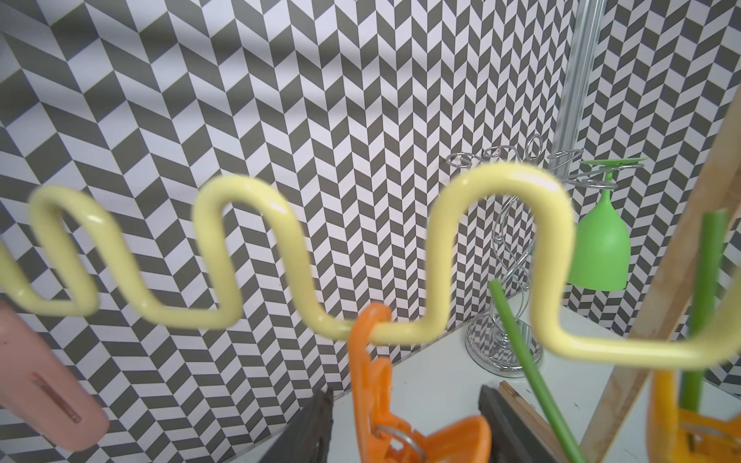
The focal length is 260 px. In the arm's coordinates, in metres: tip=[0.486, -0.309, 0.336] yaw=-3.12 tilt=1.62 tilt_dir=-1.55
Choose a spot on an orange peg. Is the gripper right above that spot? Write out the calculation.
Orange peg: pixel (377, 397)
Going straight down, the gripper lands at: (392, 394)
Offset right in the picture: about -0.004 m
Offset up in the picture: about -0.011 m
Picture right, in the arm's axes = (cos(yaw), sin(yaw)) = (cos(-3.12), sin(-3.12)) = (-1.000, -0.022)
Picture up, in the arm's axes = (-sin(yaw), cos(yaw)) = (0.022, -1.000)
Move = offset right * picture right + offset up * picture up = -0.004 * (-1.000, -0.022) + (-0.011) * (0.022, -1.000) = (0.004, 0.011) m
Target = tip + move = (0.486, -0.309) + (0.004, 0.011) = (0.490, -0.298) m
Distance to move = sqrt(0.004^2 + 0.011^2) = 0.012 m
Lined up (within 0.02 m)? 0.012 < 0.02, so yes
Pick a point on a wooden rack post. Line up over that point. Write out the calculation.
Wooden rack post: pixel (678, 281)
Going straight down, the gripper lands at: (392, 394)
Offset right in the picture: about 0.226 m
Offset up in the picture: about 0.113 m
Picture right, in the arm's axes = (cos(yaw), sin(yaw)) = (cos(-3.12), sin(-3.12)) = (-1.000, -0.022)
Picture up, in the arm's axes = (-sin(yaw), cos(yaw)) = (0.022, -1.000)
Move = offset right * picture right + offset up * picture up = 0.226 * (-1.000, -0.022) + 0.113 * (0.022, -1.000) = (-0.224, -0.118) m
Target = tip + move = (0.486, -0.309) + (-0.224, -0.118) = (0.262, -0.427) m
Distance to move = sqrt((-0.224)^2 + (-0.118)^2) = 0.253 m
Lined up before moving (within 0.02 m)? 0.253 >= 0.02, so no
